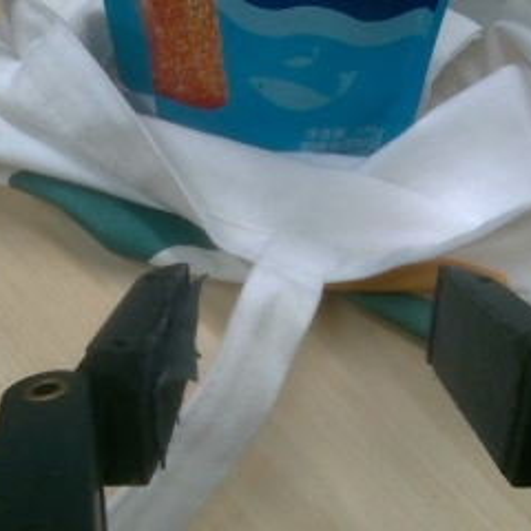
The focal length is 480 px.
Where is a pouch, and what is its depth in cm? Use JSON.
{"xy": [319, 67], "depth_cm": 18.2}
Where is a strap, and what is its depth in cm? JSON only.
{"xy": [264, 332], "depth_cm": 14.0}
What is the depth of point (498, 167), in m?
0.194
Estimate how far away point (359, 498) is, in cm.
15.3
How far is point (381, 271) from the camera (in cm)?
16.8
